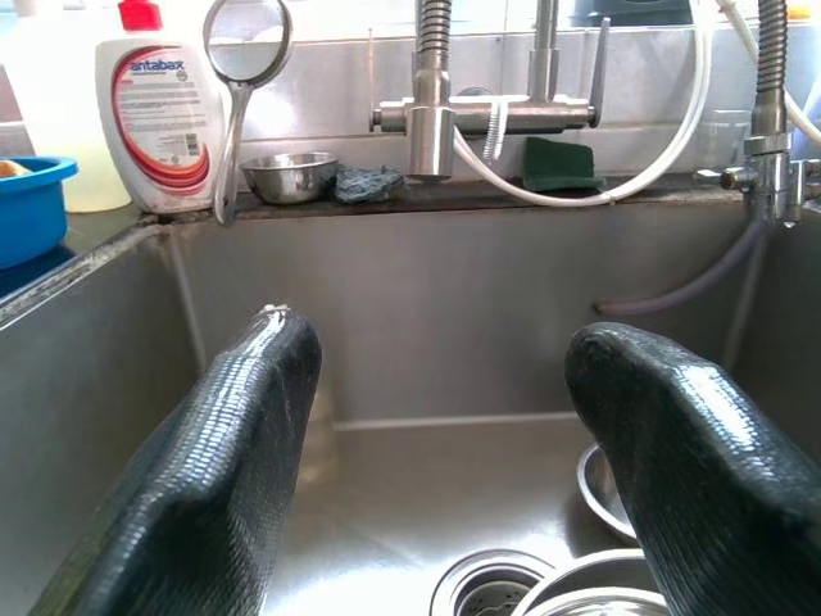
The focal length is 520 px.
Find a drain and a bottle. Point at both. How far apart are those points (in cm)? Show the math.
Drain: at (485, 584), depth ~ 36.9 cm
Bottle: at (160, 99), depth ~ 39.6 cm
Difference across the image ~ 43.8 cm
Depth difference = 39.6 - 36.9 = 2.7 cm
Total distance = sqrt(difference across the image**2 + depth difference**2) = sqrt(43.8**2 + 2.7**2) = 43.9 cm
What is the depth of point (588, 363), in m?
0.095
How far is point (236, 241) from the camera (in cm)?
43.7
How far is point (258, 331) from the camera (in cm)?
8.2
